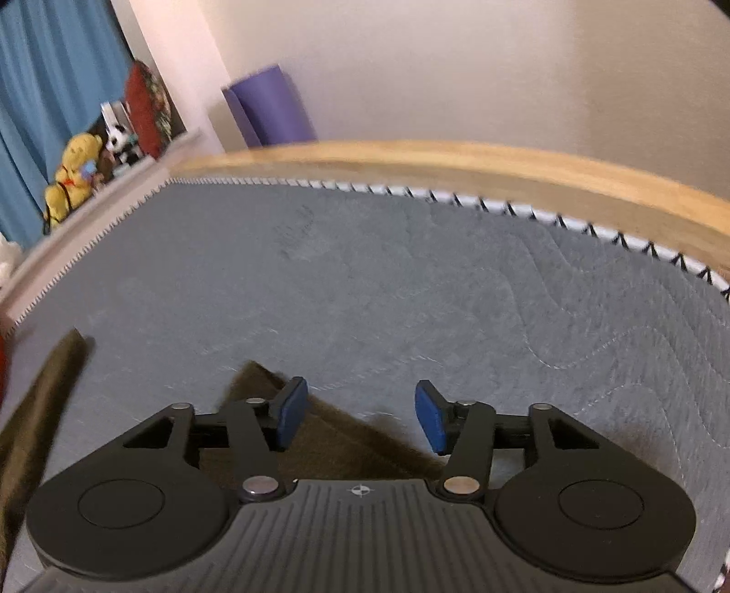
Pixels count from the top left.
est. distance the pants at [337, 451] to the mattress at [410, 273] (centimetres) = 17.6
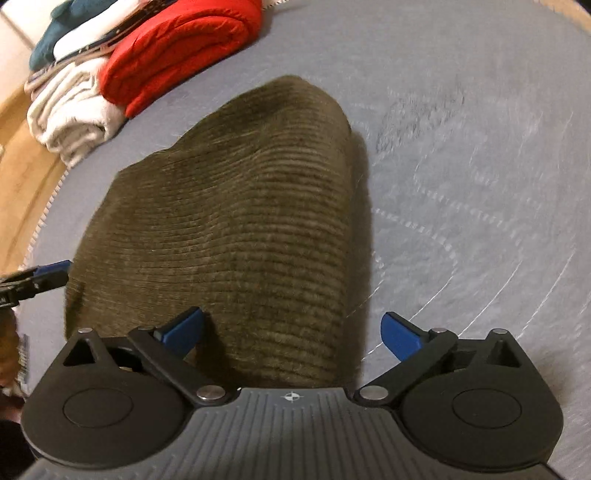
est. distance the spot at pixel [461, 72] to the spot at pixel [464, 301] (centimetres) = 29.6
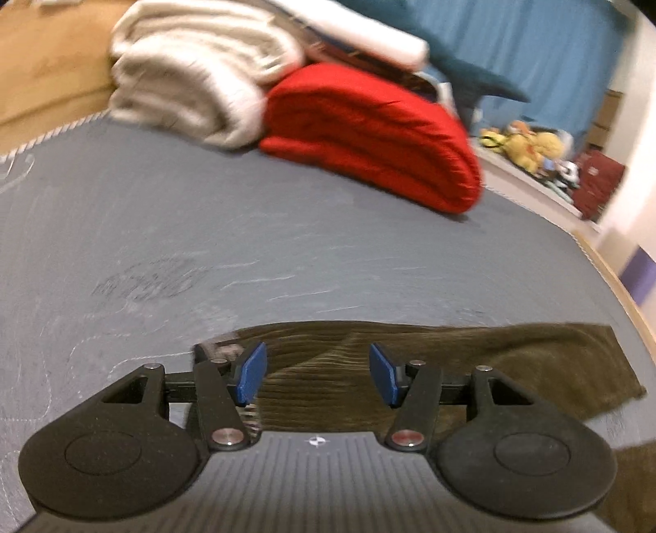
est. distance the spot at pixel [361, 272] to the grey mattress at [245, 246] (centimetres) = 18.1
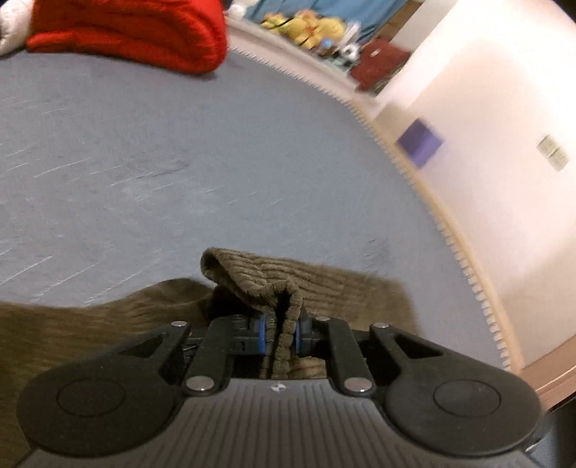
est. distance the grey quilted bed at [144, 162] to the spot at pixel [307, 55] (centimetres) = 113.7
